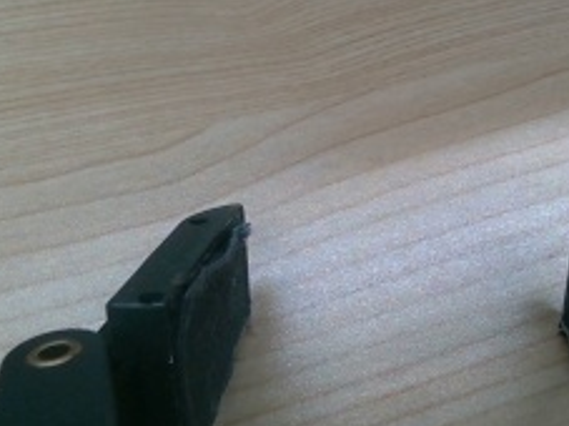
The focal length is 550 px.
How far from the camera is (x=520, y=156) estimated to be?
12.0 centimetres

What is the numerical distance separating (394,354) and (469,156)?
0.164 feet

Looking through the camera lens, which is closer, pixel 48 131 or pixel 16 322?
pixel 16 322

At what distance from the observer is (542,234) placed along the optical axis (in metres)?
0.110

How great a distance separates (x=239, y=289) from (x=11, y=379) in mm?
35

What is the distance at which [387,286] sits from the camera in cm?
10.8

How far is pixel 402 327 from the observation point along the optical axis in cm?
10.4

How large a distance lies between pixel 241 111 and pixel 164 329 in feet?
0.257

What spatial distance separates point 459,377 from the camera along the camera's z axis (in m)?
0.098

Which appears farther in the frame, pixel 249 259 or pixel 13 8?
pixel 13 8

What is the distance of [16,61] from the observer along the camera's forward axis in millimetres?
151

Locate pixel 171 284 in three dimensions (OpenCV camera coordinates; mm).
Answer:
(-14, 9, 71)

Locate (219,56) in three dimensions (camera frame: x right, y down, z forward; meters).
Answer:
(-0.016, -0.041, 0.145)

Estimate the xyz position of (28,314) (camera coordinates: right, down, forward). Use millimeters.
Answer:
(-50, 20, 115)

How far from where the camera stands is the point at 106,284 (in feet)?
0.381

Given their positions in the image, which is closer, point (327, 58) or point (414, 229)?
point (414, 229)

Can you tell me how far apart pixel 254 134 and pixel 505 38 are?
72 mm

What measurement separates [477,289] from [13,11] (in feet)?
0.476

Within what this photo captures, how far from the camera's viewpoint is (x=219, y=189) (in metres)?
0.125

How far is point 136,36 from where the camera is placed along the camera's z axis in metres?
0.152

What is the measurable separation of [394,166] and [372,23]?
48 mm

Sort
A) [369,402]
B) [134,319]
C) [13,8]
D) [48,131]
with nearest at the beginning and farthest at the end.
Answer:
[134,319] → [369,402] → [48,131] → [13,8]

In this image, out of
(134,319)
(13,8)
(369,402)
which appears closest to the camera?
(134,319)
